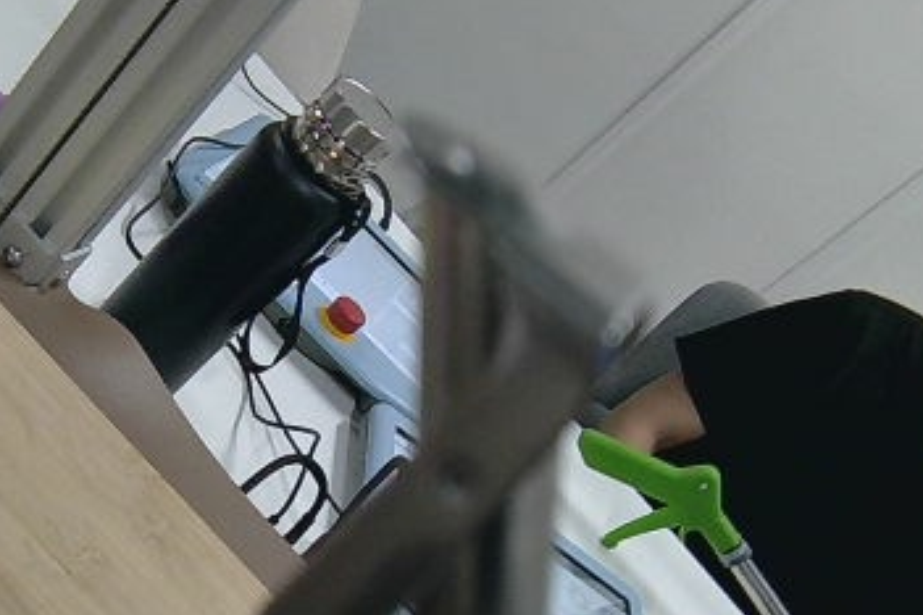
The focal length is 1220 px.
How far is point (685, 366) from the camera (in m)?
1.504
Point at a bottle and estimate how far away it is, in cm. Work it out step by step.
Pixel: (293, 190)
Opposite edges: (217, 180), (300, 274)
Apparent size = √((300 - 217)² + (274 - 180)²) = 125 px
Actual size ≈ 7.0 cm
Depth = focal length × actual size / apparent size = 1220 × 7.0 / 125 = 68.3 cm
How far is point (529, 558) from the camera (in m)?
0.156
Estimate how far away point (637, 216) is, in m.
2.332
